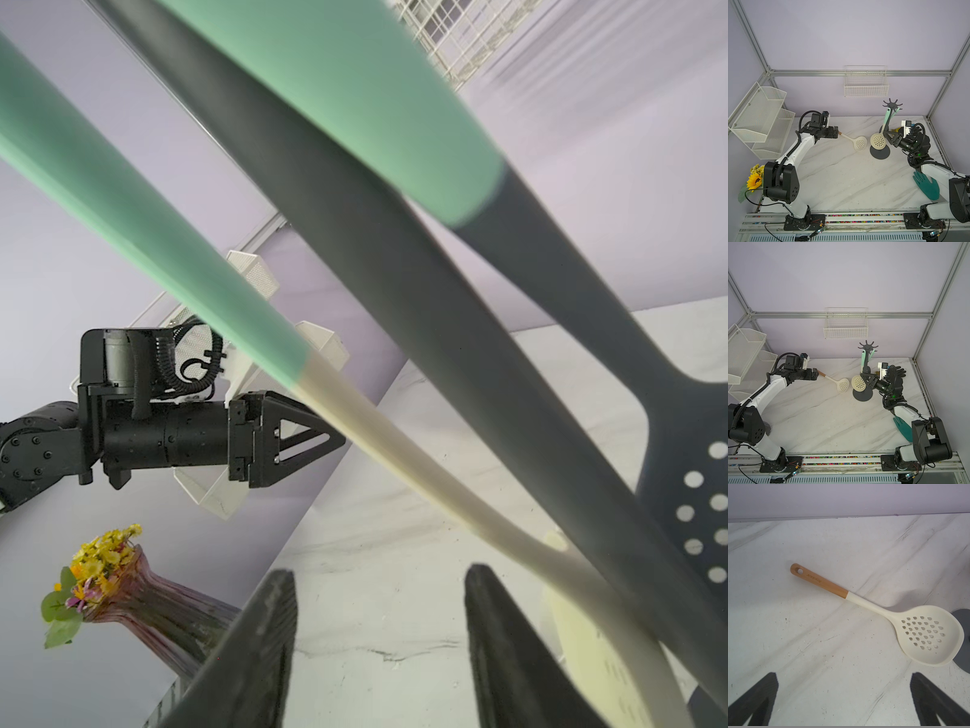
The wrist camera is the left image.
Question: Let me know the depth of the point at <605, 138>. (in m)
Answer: 0.376 metres or so.

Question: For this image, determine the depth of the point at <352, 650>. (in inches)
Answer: It's 18.1 inches away.

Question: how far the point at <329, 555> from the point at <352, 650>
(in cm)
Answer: About 16.9 centimetres, straight-line.

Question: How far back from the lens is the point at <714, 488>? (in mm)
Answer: I'd say 142 millimetres.

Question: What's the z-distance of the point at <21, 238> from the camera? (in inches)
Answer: That's 25.8 inches.

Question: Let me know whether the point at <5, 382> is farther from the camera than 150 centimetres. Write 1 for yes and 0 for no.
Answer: 0

